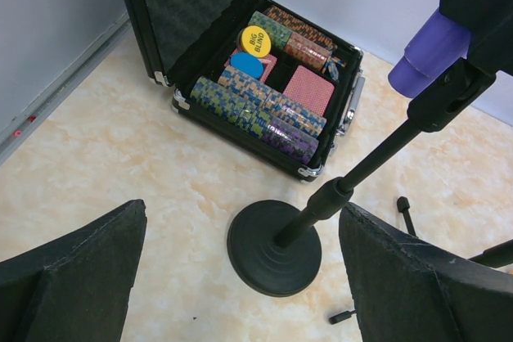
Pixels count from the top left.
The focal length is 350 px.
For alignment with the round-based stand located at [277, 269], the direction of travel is right.
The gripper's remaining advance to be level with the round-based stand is eight centimetres.
